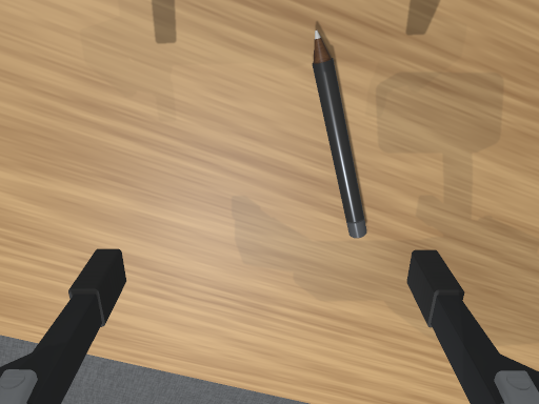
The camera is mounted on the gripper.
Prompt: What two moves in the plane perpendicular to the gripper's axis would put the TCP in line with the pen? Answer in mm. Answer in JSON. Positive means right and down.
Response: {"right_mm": 38, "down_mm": -14}

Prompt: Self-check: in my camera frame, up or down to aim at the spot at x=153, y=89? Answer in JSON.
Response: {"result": "up"}

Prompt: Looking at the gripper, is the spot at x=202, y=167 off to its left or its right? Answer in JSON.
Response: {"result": "left"}

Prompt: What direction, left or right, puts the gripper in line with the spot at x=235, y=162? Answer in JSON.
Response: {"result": "left"}

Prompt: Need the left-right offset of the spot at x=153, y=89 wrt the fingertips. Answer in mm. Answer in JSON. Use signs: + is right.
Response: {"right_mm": -59}

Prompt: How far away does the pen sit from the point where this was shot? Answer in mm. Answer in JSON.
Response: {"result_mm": 228}

